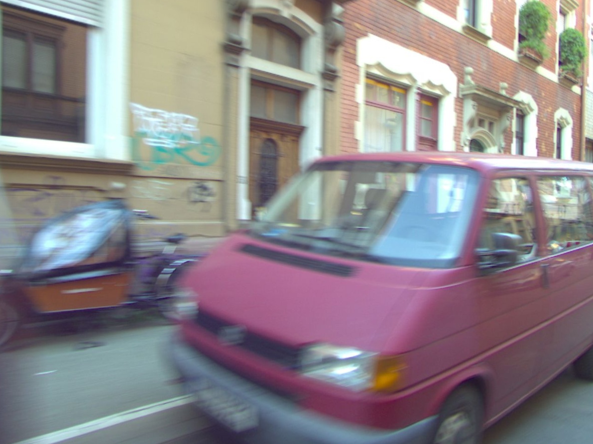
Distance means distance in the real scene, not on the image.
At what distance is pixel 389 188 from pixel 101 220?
288cm

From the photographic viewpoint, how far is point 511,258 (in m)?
3.91

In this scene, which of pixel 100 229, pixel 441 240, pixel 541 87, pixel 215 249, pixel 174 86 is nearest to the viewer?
pixel 441 240

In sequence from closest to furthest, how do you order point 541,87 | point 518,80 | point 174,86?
point 174,86
point 518,80
point 541,87

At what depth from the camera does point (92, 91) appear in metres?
5.22

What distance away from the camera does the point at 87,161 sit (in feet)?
16.2

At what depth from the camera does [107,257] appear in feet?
16.3

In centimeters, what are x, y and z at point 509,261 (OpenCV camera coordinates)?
(167, 30, 416)

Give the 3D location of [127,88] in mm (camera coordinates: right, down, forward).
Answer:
(-1903, -1438, 5325)

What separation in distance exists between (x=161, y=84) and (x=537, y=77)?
11886 millimetres

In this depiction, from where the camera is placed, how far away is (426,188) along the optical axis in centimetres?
407

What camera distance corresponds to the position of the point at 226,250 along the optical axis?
10.6 ft

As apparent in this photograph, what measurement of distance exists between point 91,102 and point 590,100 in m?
16.9

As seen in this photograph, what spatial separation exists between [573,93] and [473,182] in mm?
15676

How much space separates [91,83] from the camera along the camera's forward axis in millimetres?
5221

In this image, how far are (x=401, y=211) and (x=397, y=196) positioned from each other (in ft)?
0.46

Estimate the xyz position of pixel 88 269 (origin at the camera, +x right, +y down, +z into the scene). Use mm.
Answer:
(-1908, 415, 4343)

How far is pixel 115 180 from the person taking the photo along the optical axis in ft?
17.1

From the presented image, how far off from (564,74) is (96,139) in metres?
14.8

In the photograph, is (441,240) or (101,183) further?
(101,183)

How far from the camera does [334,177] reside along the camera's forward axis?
11.6ft

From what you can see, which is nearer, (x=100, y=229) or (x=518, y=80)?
(x=100, y=229)
